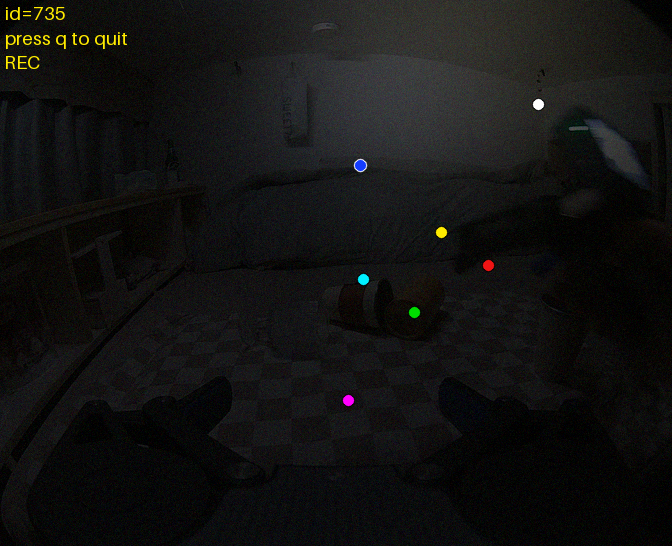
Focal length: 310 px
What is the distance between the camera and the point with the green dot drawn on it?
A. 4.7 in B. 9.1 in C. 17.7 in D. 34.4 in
C
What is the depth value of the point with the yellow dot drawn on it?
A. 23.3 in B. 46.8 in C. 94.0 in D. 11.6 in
B
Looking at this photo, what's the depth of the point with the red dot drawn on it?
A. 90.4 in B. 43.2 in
B
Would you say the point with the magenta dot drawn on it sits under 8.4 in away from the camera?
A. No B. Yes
A
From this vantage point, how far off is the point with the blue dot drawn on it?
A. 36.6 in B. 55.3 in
B
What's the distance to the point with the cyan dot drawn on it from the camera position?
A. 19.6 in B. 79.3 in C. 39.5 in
C
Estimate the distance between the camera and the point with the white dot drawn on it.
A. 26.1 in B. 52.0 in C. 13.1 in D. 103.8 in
B
